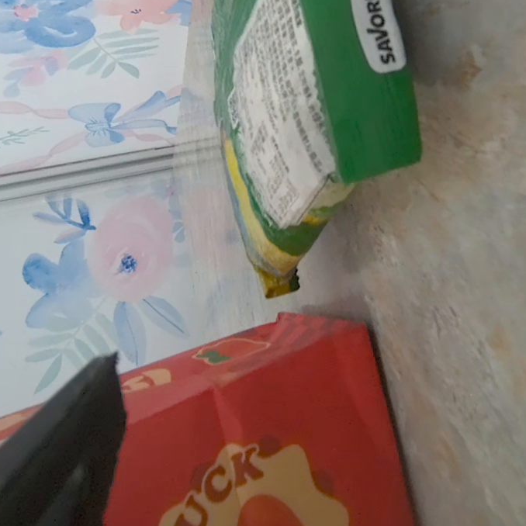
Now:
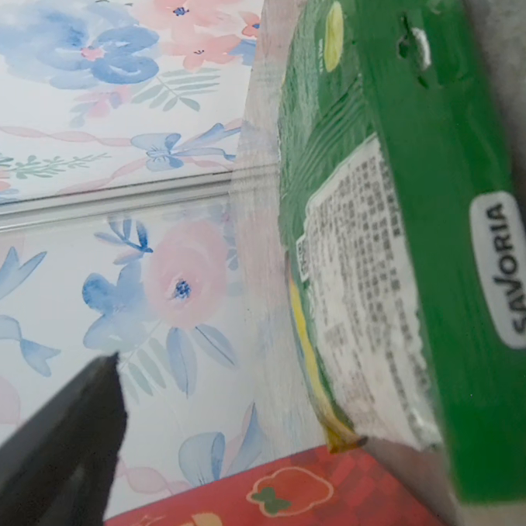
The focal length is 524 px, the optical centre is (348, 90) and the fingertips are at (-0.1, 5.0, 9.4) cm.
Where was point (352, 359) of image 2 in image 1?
[272, 147]
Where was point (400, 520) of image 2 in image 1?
[325, 335]
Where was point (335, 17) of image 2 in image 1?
out of view
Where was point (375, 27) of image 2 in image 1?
out of view
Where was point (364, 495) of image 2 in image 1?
[296, 336]
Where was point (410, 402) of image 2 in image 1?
[312, 143]
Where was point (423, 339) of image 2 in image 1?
[318, 87]
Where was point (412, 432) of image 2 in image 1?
[316, 171]
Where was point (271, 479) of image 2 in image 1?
[214, 346]
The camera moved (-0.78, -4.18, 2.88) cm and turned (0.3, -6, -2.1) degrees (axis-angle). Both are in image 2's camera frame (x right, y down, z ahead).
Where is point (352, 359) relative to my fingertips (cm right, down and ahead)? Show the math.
In image 1: (272, 147)
Lens distortion: small
Corrected for the turn = (272, 147) rotated by (-0.3, 6, 2.1) degrees = (325, 147)
Shift in y = 147 - 359 = -212 px
Pixels from centre = 147 - 90 = 57 px
Depth = (focal length * move down - pixels from centre * move ahead) / shift = (524 * (-4.18) - 57 * 2.88) / (-212) = (-2190.32 - 164.16) / (-212) = -2354.48 / (-212) = 11.1 cm
Right of the camera ≈ 0.1 cm
Down from the camera ≈ 5.4 cm
From the fingertips = (right, down, depth) - fingertips = (0.1, 5.4, 11.1) - (-0.1, 5.0, 9.4) = (0.2, 0.4, 1.7) cm
Would the fingertips close on that exact spot? maybe
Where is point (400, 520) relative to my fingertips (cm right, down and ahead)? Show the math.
In image 1: (325, 335)
Lens distortion: small
Corrected for the turn = (325, 335) rotated by (-0.3, 6, 2.1) degrees = (371, 338)
Shift in y = 338 - 520 = -182 px
Pixels from centre = 338 - 90 = 248 px
Depth = (focal length * move down - pixels from centre * move ahead) / shift = (524 * (-4.18) - 248 * 2.88) / (-182) = (-2190.32 - 714.24) / (-182) = -2904.56 / (-182) = 16.0 cm
Right of the camera ≈ 1.7 cm
Down from the camera ≈ 12.4 cm
From the fingertips = (right, down, depth) - fingertips = (1.7, 12.4, 16.0) - (-0.1, 5.0, 9.4) = (1.8, 7.4, 6.6) cm
Would the fingertips close on that exact spot? no
